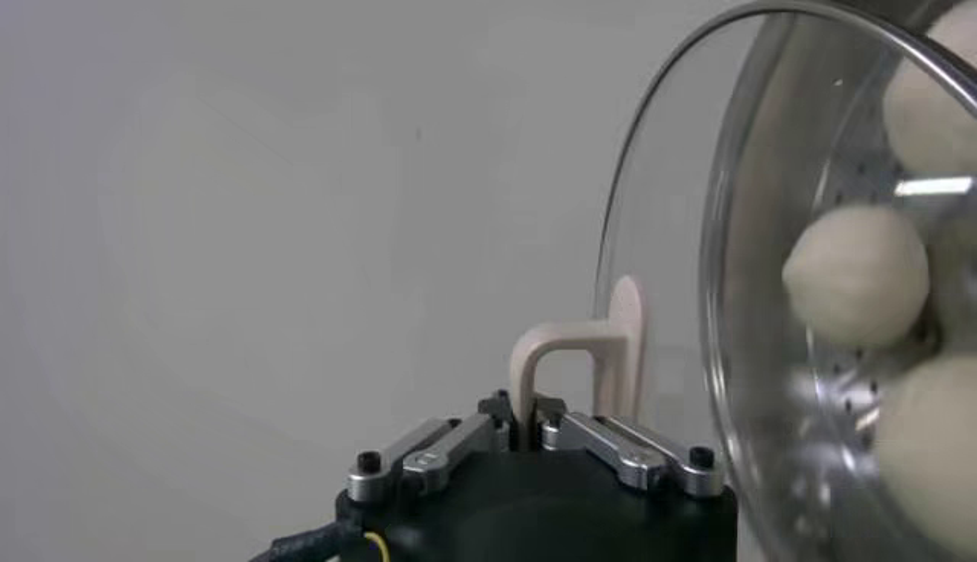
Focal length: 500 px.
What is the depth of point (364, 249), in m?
0.533
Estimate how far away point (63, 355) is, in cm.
56.7
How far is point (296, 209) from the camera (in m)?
0.533
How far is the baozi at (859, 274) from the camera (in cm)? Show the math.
True size ~ 7.8 cm
Endpoints: (826, 341), (891, 210)
Size in pixels = sqrt((891 - 826)**2 + (341 - 210)**2) = 146 px
Depth = focal length * true size / size in pixels = 500 * 7.8 / 146 = 26.7 cm
